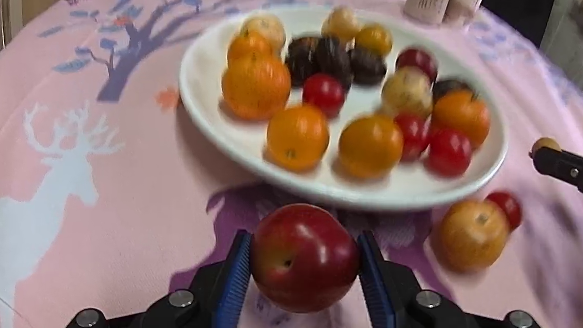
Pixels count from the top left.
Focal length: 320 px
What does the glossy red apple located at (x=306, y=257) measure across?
4.0 centimeters
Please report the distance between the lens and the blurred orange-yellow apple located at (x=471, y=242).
14.8 centimeters
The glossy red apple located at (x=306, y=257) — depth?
10.0 centimeters
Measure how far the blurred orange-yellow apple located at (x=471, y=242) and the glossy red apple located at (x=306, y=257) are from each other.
10.1 centimeters
